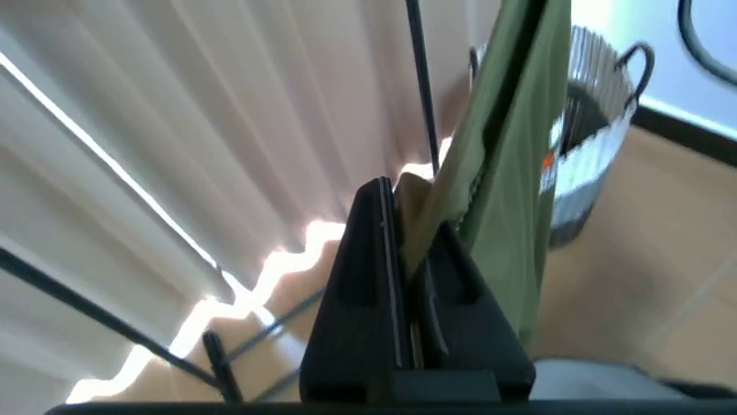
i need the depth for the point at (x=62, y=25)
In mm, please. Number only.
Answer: 597
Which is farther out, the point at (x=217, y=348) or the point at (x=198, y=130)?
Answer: point at (x=217, y=348)
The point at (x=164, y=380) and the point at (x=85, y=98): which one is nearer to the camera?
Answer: point at (x=85, y=98)
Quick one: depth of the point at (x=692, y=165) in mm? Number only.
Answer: 1158
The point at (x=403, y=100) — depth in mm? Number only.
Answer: 1081
